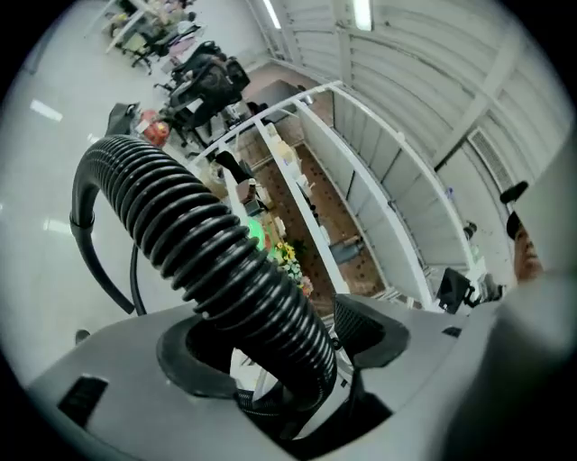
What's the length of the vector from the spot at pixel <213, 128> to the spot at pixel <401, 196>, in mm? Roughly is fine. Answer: 3547 millimetres
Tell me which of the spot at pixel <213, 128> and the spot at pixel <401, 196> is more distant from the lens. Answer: The spot at pixel <213, 128>
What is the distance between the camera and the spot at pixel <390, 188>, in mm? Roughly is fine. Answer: 1132 millimetres
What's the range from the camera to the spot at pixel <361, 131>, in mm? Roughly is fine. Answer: 1076 millimetres
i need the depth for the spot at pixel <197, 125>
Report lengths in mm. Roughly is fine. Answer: 1165 millimetres
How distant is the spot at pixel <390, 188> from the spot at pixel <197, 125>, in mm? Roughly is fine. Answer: 2203 millimetres
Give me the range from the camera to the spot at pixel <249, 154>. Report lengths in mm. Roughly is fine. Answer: 1913 millimetres
